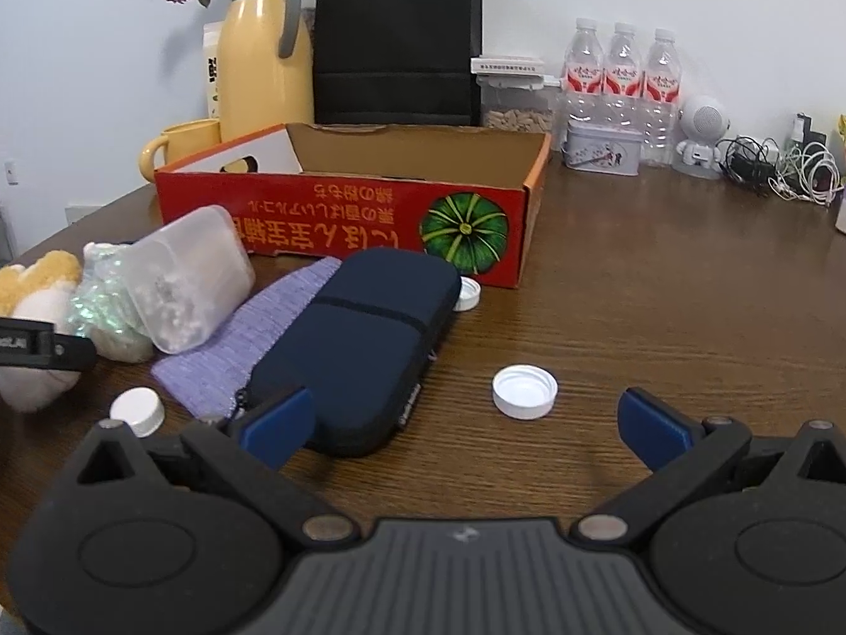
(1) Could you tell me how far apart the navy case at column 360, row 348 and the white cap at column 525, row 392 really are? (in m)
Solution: Approximately 0.078 m
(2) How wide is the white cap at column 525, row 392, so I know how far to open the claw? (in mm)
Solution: Approximately 31 mm
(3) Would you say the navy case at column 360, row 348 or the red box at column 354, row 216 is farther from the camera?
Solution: The red box
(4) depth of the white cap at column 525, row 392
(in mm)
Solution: Approximately 211 mm
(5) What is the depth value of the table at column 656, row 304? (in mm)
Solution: Approximately 304 mm
